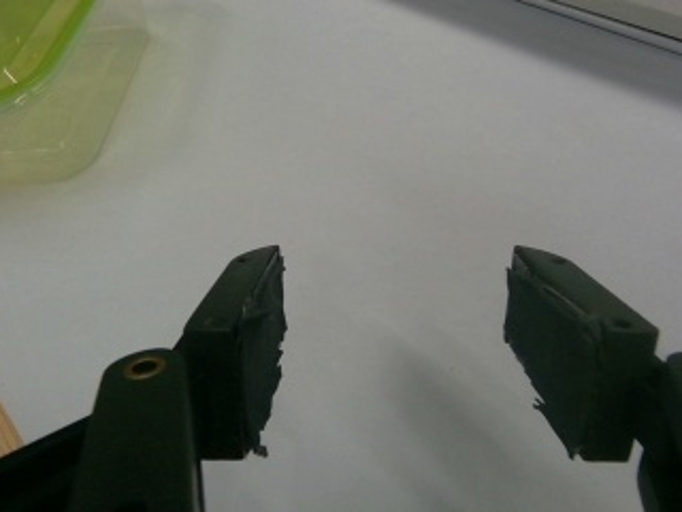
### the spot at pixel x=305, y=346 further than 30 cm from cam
Nope.

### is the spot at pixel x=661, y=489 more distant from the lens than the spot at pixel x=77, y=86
Nope.

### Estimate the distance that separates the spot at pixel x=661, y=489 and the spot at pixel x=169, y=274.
~16.0 cm.

